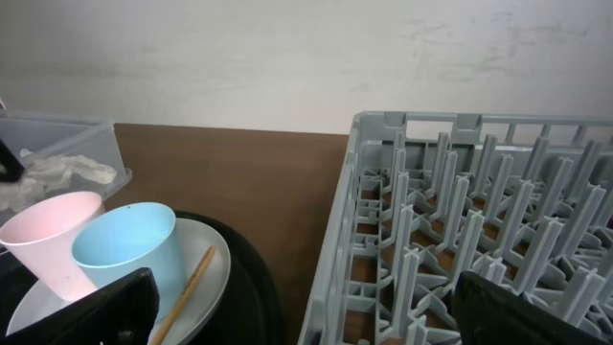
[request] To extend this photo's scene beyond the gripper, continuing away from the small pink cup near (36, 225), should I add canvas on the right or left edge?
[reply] Right
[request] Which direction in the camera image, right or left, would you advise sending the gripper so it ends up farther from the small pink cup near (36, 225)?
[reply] Right
